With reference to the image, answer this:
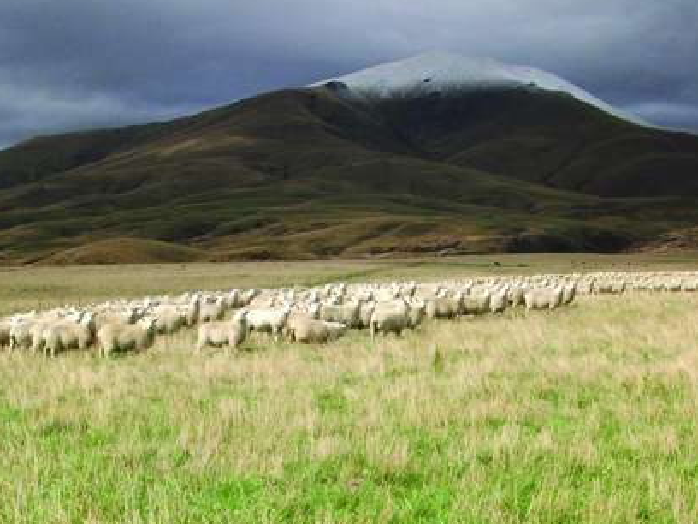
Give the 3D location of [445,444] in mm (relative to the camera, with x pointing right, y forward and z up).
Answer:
(904, 8090, -1718)

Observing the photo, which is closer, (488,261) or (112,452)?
(112,452)

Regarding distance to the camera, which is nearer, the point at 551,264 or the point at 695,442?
the point at 695,442

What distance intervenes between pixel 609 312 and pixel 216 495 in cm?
1879

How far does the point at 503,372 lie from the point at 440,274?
42260mm

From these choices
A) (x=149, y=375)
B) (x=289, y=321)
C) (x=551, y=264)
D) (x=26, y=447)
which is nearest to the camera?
(x=26, y=447)

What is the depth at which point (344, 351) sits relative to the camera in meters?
15.2

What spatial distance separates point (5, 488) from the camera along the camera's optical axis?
21.2 ft

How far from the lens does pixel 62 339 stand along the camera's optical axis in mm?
16403

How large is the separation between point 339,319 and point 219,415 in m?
10.9

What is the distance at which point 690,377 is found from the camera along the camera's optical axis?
38.7 feet

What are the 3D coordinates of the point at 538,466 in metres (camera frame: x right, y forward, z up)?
(1.58, 7.27, -1.72)

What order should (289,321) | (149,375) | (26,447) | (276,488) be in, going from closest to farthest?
1. (276,488)
2. (26,447)
3. (149,375)
4. (289,321)

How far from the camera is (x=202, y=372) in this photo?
12614mm

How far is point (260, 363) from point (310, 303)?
863cm

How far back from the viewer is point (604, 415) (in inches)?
376

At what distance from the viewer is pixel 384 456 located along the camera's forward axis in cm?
738

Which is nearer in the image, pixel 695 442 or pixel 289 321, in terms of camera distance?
pixel 695 442

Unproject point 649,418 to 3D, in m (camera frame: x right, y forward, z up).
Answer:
(3.17, 9.25, -1.66)

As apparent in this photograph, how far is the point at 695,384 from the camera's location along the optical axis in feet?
36.8

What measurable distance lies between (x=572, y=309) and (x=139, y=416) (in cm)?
1766

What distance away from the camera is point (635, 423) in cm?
889

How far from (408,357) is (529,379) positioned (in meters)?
2.89
